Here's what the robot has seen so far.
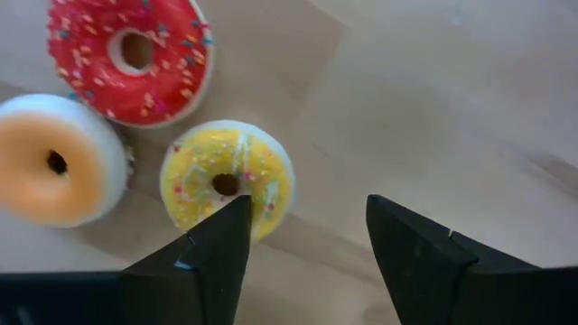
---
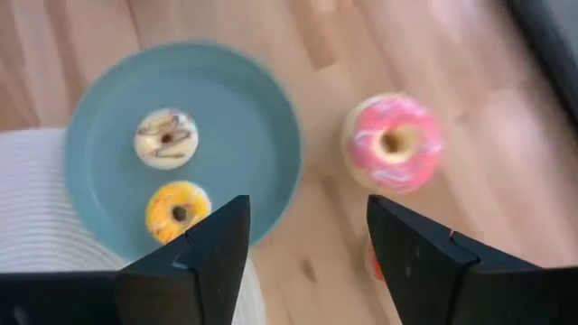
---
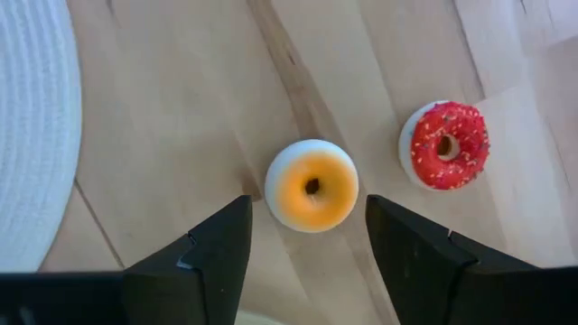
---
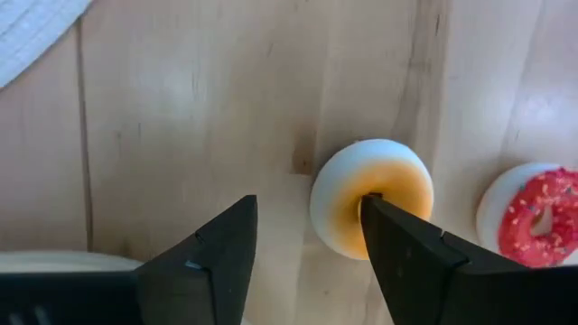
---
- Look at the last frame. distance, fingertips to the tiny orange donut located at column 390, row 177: 3.0cm
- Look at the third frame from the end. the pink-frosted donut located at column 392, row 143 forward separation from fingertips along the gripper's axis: 13.8cm
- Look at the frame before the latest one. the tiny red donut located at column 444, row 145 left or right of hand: right
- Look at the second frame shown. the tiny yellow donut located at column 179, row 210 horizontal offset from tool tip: left by 9.2cm
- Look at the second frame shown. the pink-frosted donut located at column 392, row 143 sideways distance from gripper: right by 7.6cm
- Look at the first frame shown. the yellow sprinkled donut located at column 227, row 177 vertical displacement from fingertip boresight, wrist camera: up by 1.1cm
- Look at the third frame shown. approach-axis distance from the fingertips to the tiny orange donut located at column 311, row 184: 4.7cm
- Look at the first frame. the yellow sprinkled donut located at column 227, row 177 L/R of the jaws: left
